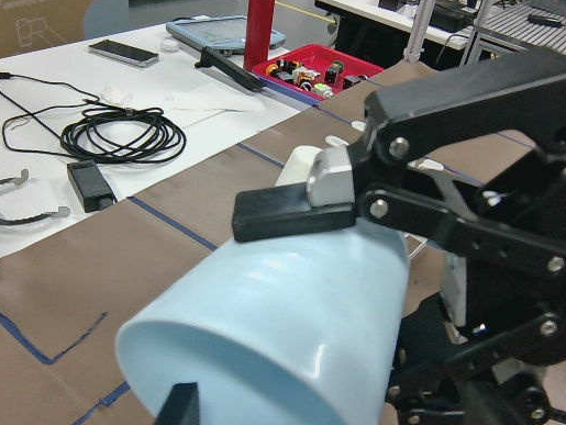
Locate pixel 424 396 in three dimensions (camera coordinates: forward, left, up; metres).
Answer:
(0.195, -0.055, -0.071)

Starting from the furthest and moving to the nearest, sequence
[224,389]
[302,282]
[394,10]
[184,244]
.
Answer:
[394,10]
[184,244]
[224,389]
[302,282]

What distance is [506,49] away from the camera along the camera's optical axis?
1757 millimetres

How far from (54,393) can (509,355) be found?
445mm

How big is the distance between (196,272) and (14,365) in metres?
0.447

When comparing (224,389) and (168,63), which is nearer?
(224,389)

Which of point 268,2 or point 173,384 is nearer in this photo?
point 173,384

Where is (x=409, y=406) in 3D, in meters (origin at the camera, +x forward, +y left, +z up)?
(0.194, -0.049, -0.075)

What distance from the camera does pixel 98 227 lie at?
26.64 inches

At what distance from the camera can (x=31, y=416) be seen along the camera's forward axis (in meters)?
0.465

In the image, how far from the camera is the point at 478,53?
1816 mm

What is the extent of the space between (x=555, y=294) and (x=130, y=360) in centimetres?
13.8

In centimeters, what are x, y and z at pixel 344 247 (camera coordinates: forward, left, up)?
(15.3, -1.9, -1.1)

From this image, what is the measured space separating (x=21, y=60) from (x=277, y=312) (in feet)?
4.266

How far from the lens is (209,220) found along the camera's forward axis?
2.369 feet

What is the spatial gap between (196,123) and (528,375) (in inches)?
38.59

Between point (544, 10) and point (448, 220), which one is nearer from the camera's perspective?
point (448, 220)

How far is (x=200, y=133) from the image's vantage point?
3.496 feet

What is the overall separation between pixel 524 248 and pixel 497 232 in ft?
0.034

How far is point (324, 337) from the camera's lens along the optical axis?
0.126 metres

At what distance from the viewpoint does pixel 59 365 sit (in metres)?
0.510

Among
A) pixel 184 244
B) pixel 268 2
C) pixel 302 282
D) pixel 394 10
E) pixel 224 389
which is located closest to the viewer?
pixel 302 282

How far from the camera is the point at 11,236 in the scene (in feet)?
2.456
